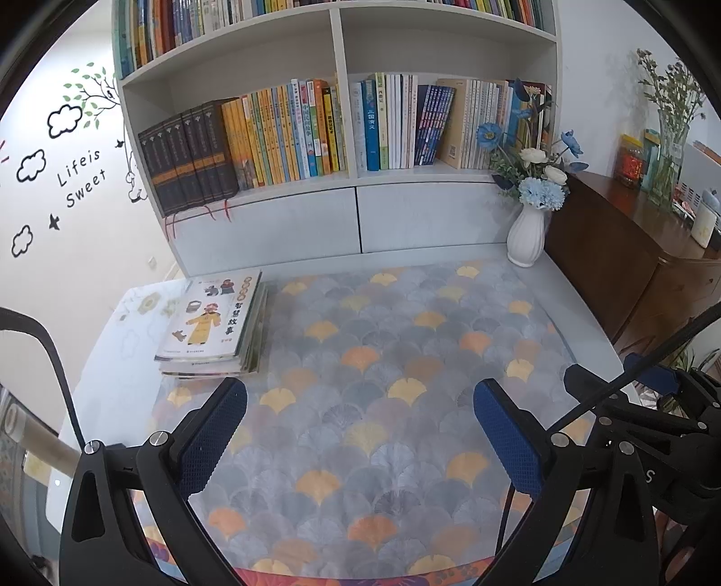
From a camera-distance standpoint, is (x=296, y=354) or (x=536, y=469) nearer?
(x=536, y=469)

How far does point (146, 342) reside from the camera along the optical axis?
49.3cm

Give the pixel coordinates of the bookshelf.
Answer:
(343, 135)

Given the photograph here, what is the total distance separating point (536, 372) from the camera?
14.63 inches

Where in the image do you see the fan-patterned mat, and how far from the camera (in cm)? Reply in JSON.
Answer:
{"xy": [383, 361], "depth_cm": 42.4}

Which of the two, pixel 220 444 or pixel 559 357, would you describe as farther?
pixel 559 357

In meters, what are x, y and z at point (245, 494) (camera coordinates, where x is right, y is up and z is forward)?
(-0.146, -0.255, 0.276)

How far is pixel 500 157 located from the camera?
49.4 cm

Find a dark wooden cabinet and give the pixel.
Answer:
(631, 270)

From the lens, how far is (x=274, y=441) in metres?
0.336

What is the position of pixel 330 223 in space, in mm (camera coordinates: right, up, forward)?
(-58, 173, 609)

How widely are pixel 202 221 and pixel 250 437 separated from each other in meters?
0.490

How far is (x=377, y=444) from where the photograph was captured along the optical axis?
1.072 feet

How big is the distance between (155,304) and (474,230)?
848 mm

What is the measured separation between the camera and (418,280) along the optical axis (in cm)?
56.2

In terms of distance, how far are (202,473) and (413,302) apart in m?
0.479

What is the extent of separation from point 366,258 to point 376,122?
1.027 feet

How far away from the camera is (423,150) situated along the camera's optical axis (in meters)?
0.558

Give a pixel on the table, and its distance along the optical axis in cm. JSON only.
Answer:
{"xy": [552, 291], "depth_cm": 50.7}

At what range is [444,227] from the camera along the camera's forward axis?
24.85 inches

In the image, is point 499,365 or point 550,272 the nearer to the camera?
point 499,365
